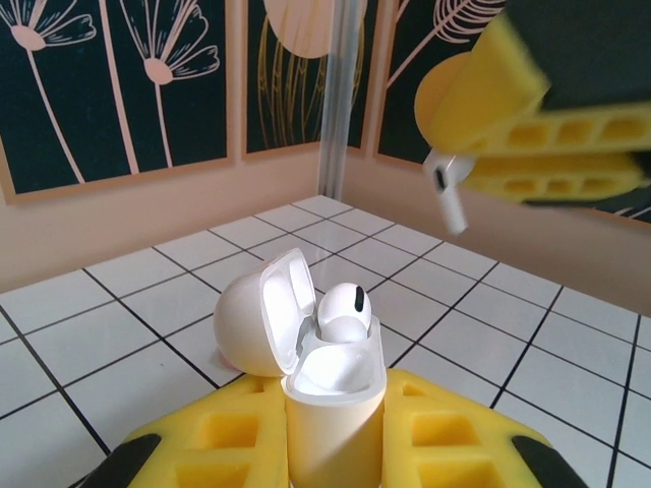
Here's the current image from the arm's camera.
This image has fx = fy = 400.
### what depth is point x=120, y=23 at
Approximately 49 centimetres.

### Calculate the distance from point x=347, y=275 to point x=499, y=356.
Approximately 23 centimetres.

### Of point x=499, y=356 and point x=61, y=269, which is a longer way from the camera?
Point x=61, y=269.

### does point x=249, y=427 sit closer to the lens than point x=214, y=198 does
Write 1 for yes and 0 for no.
1

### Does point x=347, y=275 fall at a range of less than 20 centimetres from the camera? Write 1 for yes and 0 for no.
0

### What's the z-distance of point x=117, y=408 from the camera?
Approximately 35 centimetres.

